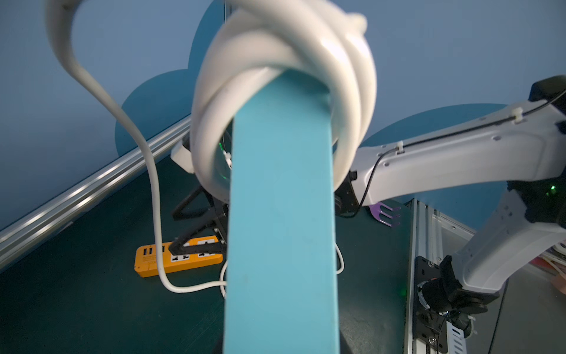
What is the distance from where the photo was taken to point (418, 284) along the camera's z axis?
470 millimetres

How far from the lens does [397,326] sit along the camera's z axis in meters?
0.422

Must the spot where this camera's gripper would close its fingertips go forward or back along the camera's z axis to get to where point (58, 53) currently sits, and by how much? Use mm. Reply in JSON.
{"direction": "back", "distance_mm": 26}

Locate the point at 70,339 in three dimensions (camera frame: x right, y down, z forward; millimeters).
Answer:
(-327, 217, 307)

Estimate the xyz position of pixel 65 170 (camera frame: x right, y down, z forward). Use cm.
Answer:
(-39.6, -3.5, 36.7)

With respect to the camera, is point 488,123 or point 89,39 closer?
point 488,123

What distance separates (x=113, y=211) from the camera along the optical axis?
1.413 feet

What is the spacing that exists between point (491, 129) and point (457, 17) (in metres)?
0.338

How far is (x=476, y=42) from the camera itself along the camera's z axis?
390 millimetres

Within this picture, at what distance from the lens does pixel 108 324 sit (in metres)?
0.326

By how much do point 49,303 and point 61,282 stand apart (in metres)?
0.031

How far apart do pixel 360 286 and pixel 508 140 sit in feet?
1.204

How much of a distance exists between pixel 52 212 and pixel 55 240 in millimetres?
90

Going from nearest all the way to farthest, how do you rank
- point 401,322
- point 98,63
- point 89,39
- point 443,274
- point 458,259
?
point 89,39 → point 98,63 → point 458,259 → point 443,274 → point 401,322

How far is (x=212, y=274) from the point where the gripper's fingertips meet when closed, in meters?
0.351

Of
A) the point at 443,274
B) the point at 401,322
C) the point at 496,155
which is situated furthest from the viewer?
the point at 401,322

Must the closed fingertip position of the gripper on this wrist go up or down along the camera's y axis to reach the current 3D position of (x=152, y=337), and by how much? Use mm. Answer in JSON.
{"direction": "down", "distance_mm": 178}

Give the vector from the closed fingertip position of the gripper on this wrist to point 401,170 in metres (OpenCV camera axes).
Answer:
(0.140, -0.071, 0.132)

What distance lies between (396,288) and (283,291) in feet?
1.750

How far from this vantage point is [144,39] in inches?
14.95

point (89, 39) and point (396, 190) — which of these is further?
point (89, 39)

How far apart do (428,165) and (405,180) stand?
0.026 m

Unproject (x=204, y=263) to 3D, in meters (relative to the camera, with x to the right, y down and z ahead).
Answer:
(-0.149, 0.137, 0.398)

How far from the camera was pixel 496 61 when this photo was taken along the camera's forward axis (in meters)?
0.392

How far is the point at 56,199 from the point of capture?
0.340 meters

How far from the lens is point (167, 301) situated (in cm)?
36.1

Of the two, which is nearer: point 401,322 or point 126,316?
point 126,316
